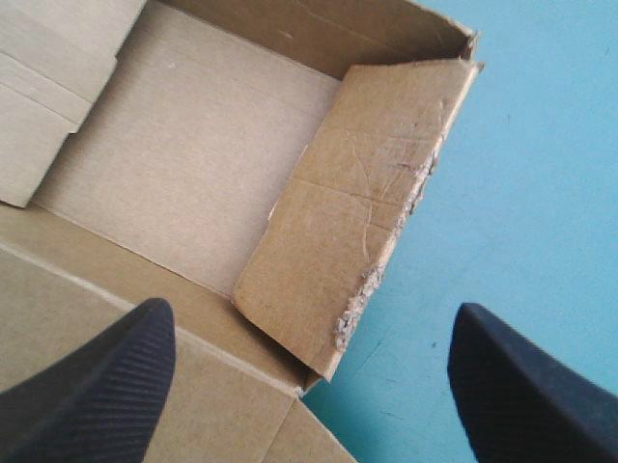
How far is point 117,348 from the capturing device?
9.1 centimetres

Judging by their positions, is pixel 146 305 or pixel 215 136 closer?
pixel 146 305

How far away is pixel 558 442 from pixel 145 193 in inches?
12.37

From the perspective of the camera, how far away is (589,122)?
0.351m

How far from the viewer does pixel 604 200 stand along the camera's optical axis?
0.344 metres

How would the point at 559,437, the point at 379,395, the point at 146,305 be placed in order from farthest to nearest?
the point at 379,395 > the point at 146,305 > the point at 559,437

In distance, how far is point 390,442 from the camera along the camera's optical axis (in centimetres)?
32.4

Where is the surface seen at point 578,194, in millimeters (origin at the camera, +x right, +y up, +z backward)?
(194, 11, -345)

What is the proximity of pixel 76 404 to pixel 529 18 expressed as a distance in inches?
15.43

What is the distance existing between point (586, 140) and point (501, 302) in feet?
0.440

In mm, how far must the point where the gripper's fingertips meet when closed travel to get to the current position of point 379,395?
232

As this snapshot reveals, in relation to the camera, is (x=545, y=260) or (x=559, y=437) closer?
(x=559, y=437)

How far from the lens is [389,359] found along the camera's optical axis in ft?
1.088

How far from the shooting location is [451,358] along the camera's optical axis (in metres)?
0.121

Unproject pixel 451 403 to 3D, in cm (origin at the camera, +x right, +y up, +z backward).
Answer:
(9.8, -13.3, -32.7)

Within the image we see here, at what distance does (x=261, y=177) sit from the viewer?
34.4 cm

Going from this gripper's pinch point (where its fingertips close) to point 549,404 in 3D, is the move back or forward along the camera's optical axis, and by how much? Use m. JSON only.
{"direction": "back", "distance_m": 0.045}

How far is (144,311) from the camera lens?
108 millimetres

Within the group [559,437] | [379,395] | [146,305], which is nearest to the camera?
[559,437]

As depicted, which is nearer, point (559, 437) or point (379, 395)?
point (559, 437)

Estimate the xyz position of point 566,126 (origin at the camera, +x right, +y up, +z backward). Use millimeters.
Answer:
(188, 60, -351)

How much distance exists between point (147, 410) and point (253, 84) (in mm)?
285

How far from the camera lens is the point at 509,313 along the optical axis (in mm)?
335

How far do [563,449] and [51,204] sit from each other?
0.351 meters

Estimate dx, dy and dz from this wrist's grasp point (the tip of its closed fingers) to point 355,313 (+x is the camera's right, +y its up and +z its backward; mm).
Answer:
(20, -14, -89)

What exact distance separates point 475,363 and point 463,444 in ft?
0.850

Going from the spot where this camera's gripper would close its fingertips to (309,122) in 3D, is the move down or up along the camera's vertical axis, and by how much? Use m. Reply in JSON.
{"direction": "up", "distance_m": 0.096}
